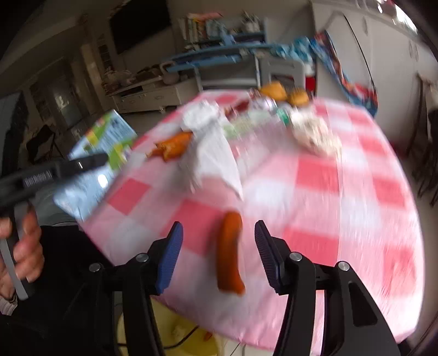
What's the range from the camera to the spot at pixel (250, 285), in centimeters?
approximately 11.5 cm
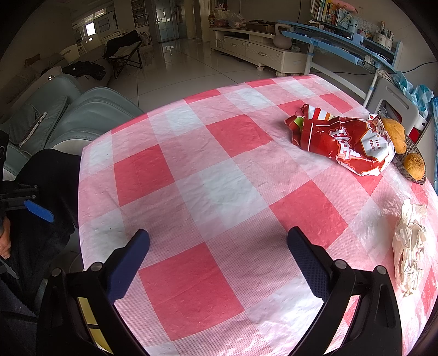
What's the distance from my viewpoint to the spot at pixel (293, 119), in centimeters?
approximately 15.6 cm
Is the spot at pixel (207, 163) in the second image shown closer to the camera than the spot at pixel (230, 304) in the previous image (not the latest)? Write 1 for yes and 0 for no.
0
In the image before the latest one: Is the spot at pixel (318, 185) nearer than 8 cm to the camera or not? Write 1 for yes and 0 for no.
0
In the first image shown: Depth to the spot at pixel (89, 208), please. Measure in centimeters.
approximately 14.7 cm
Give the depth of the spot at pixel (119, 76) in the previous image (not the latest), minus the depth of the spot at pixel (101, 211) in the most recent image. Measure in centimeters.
159.4 cm
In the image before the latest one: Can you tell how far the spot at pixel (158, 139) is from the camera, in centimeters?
approximately 30.9 cm
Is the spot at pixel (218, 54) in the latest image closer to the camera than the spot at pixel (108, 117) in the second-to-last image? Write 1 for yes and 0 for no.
0
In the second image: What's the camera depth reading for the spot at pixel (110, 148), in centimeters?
approximately 17.0 cm
